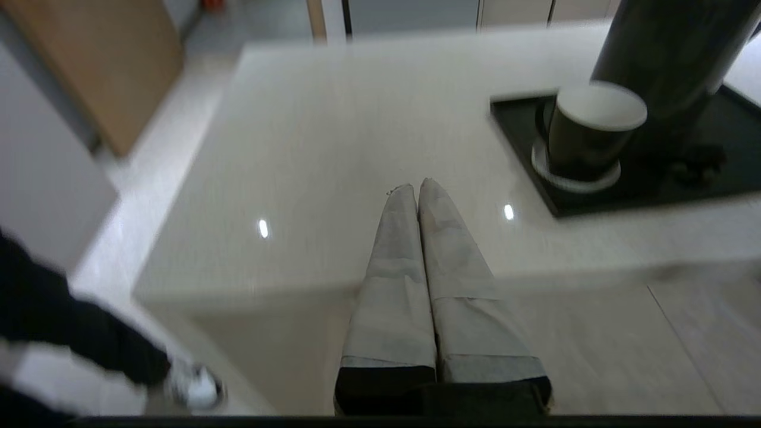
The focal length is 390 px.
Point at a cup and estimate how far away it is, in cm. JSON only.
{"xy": [601, 110], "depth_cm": 40.6}
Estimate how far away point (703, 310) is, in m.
1.104
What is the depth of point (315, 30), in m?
2.161
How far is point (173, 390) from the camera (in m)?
0.999
